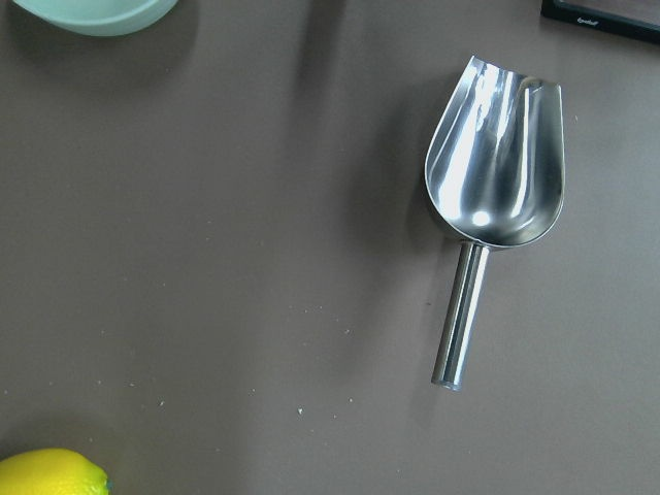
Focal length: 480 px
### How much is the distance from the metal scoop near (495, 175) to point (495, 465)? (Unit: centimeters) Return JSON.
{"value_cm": 21.1}

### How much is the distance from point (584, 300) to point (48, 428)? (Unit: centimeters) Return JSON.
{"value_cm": 39.6}

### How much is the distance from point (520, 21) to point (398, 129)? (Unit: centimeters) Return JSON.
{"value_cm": 12.9}

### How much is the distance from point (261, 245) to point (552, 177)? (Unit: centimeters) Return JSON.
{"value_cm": 20.8}

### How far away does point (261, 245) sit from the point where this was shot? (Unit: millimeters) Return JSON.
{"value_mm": 345}

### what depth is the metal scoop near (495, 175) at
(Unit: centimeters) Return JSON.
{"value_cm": 33.7}

